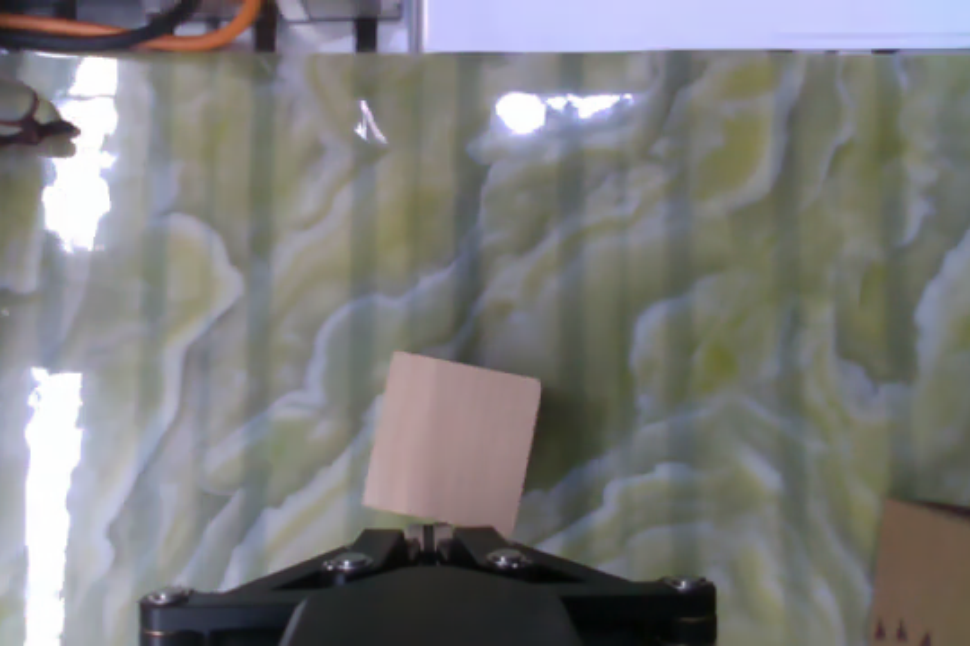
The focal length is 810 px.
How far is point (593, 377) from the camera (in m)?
0.304
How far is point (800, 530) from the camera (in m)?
0.298
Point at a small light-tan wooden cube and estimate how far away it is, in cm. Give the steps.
Pixel: (458, 411)
Opposite edges: (378, 427), (526, 458)
Apparent size = sqrt((526 - 378)**2 + (458 - 427)**2) = 151 px
Real size ~ 4.7 cm
Depth = focal length * real size / apparent size = 810 * 4.7 / 151 = 25.2 cm
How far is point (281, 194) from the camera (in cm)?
31.2
